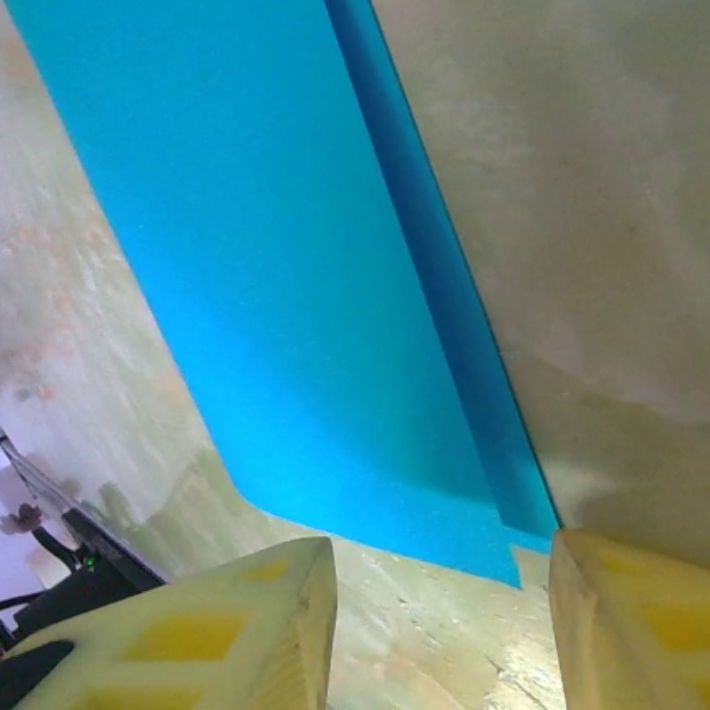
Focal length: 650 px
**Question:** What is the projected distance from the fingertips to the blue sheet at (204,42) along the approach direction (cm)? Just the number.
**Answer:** 4

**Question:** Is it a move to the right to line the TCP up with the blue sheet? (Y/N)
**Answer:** N

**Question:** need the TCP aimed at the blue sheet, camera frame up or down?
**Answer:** up

